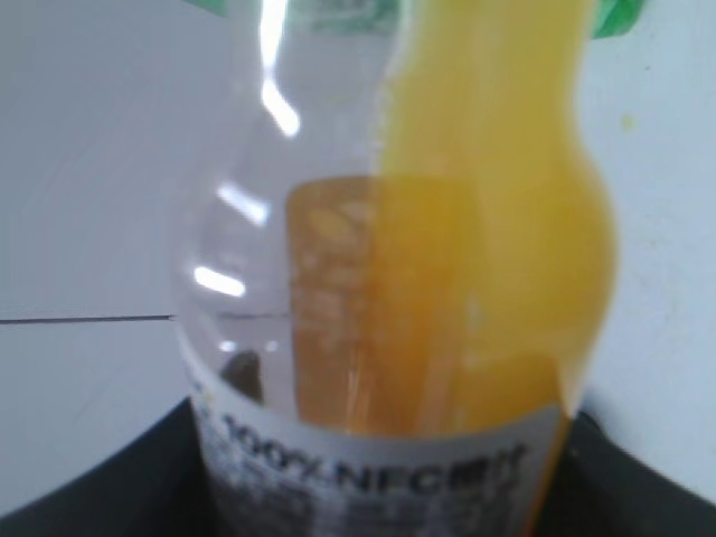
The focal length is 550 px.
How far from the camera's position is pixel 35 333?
1.334ft

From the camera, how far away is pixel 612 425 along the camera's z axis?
0.248 m

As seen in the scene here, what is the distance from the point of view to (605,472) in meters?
0.076

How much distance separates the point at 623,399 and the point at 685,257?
0.232 feet

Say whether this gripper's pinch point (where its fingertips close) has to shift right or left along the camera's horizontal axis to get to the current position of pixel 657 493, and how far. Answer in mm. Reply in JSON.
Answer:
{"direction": "right", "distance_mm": 35}

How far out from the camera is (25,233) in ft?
1.301

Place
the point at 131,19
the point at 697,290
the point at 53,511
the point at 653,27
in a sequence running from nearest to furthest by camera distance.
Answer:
the point at 53,511, the point at 697,290, the point at 653,27, the point at 131,19

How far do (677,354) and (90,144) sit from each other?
14.93 inches

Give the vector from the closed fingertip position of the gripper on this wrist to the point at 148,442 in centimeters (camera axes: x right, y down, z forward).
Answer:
(-3.5, -0.4, -3.6)

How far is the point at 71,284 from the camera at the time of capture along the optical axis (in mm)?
405

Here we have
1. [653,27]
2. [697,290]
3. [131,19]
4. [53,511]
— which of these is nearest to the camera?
[53,511]

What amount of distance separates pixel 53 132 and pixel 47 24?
7.3 cm

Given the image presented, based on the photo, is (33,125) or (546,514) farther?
(33,125)

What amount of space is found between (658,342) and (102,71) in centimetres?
37.9

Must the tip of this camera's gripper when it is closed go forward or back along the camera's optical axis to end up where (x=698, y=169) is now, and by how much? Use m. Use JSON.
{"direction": "forward", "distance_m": 0.082}

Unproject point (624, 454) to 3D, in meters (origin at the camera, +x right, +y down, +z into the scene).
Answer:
(0.039, 0.030, 0.082)

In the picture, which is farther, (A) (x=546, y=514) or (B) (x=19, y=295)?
(B) (x=19, y=295)

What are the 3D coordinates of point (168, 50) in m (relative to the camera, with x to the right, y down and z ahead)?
(-0.135, -0.142, 0.388)

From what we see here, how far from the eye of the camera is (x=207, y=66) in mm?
392

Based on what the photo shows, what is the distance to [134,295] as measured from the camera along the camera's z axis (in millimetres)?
409

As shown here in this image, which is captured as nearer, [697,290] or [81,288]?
[697,290]

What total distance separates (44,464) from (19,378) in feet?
0.222

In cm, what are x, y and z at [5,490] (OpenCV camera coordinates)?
(-26.6, 17.8, 41.2)

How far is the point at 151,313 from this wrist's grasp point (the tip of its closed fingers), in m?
0.333

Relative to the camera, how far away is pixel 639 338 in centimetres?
23.1

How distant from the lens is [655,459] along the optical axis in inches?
8.65

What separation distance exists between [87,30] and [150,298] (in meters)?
0.192
